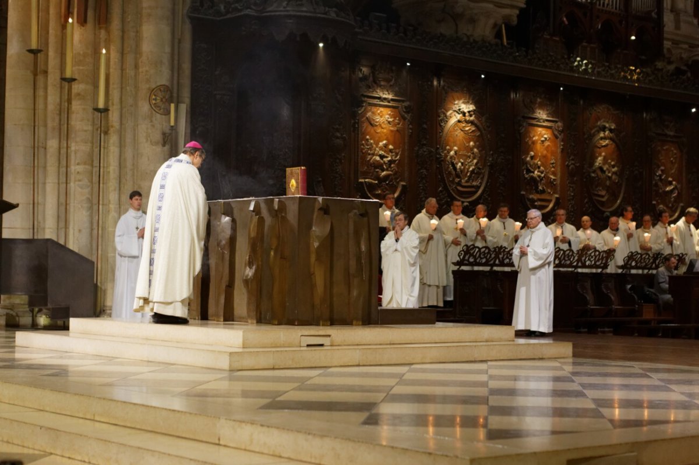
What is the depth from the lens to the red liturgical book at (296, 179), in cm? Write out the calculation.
Edge pixels: (296, 166), (296, 195)
Physical span parallel to the image plane ≈ 26.2 cm
Span in the image = 195 - 166 = 29 px
Focal length ≈ 1030 px
Distance = focal length · physical span / span in the image = 1030 · 26.2 / 29 = 930.6 cm
